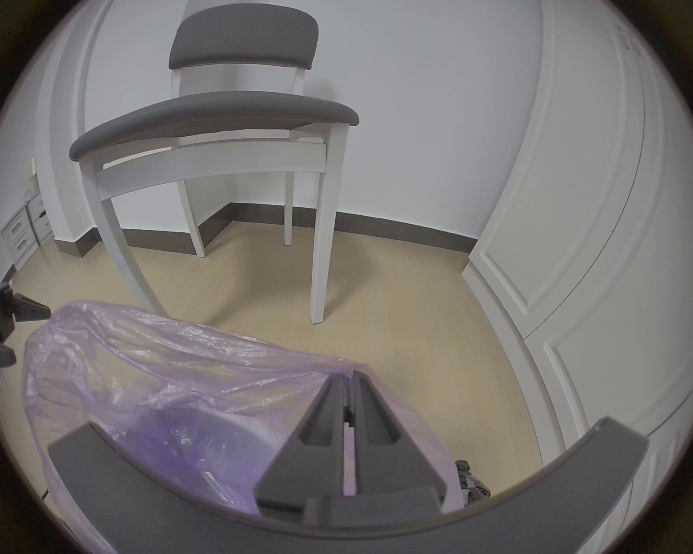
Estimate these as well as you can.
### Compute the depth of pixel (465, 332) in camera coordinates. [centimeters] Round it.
Pixel (465, 332) sits about 51cm away.

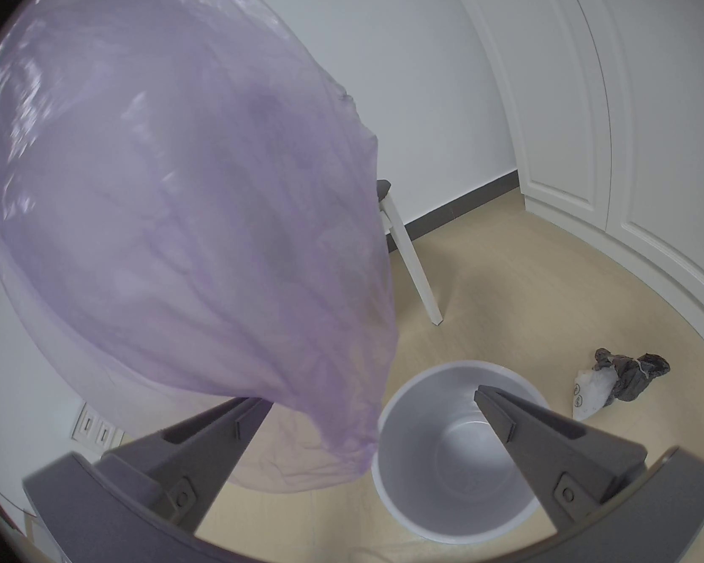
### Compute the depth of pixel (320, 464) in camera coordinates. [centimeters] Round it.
Pixel (320, 464) sits about 47cm away.

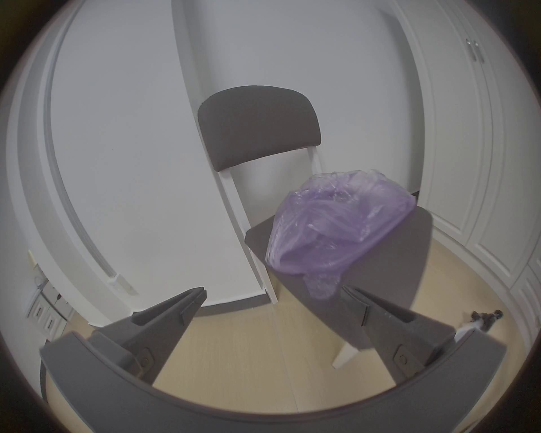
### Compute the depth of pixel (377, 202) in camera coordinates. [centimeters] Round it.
Pixel (377, 202) sits about 25cm away.

